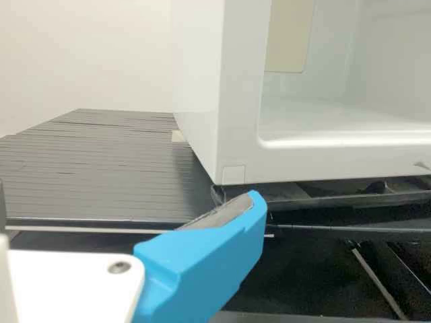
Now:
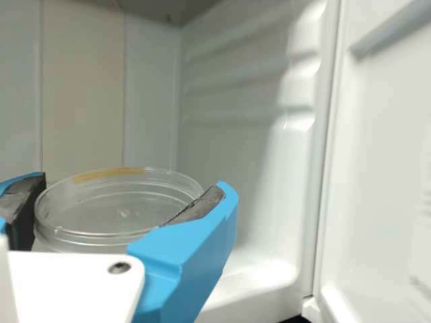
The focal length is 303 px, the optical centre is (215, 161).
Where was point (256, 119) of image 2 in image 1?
out of view
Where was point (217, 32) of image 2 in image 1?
out of view
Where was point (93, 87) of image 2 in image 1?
out of view
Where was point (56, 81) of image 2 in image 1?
out of view
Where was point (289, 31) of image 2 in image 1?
out of view
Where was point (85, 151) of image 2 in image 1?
[279, 45]
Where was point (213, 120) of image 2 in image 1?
[410, 11]
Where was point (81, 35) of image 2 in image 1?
out of view
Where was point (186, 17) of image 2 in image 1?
out of view
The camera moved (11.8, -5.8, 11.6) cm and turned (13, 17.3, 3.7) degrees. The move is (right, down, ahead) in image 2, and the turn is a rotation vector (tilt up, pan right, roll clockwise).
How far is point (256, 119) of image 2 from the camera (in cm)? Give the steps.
Match in image 1: out of view, so can't triangulate
Estimated depth ≈ 31.1 cm
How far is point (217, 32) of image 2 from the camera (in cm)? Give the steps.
Match in image 1: out of view, so can't triangulate
Estimated depth ≈ 38.3 cm
